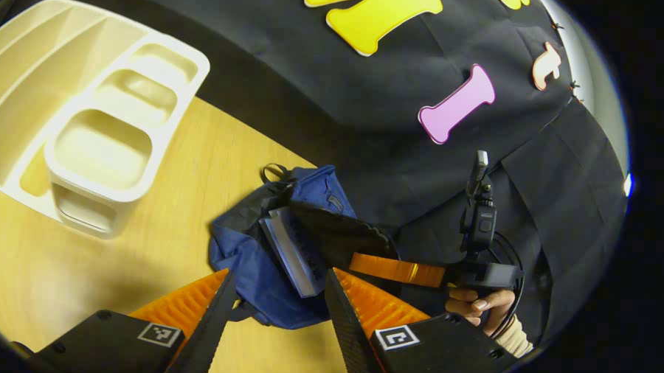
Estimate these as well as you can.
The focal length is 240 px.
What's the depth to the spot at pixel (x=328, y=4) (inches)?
12.2
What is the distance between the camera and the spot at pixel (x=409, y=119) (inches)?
22.9
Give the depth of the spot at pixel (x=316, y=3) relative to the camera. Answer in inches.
12.0
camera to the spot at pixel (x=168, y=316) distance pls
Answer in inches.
2.7
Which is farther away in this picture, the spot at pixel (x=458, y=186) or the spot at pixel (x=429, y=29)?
spot at pixel (x=458, y=186)
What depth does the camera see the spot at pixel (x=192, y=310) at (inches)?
3.1
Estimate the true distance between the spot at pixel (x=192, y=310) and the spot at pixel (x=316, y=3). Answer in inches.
19.6
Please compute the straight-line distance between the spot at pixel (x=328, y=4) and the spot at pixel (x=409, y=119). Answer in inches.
15.0
